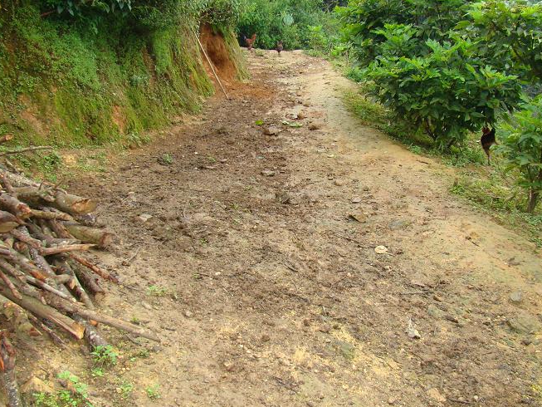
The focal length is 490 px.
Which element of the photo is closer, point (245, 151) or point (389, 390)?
point (389, 390)

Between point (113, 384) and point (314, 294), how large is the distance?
190cm

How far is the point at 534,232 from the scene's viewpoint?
5.41 metres

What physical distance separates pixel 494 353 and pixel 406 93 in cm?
485

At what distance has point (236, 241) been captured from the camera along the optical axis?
494 cm

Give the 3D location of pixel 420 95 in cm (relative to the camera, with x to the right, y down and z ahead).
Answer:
(231, -166, 750)

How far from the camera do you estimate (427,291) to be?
14.5ft

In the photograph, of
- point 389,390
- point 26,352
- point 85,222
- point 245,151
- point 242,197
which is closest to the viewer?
point 26,352

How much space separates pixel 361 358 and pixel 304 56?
1638 cm

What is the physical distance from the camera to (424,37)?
8.02 m

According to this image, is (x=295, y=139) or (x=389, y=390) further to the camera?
(x=295, y=139)

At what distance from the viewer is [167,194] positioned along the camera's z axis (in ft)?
18.9

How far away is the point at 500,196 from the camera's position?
20.5ft

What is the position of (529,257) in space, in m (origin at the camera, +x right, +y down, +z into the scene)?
(2.59, 0.55, 4.84)

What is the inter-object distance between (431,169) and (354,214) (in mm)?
1936

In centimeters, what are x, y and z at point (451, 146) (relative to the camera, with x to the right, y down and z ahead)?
(311, -98, 831)

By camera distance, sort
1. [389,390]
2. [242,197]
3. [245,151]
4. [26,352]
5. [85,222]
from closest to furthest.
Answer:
1. [26,352]
2. [389,390]
3. [85,222]
4. [242,197]
5. [245,151]

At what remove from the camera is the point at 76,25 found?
21.8 feet

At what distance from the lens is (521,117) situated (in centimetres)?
529

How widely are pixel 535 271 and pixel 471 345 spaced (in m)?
1.35

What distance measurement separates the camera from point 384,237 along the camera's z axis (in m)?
5.33

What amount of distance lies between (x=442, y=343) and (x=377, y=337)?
52 cm
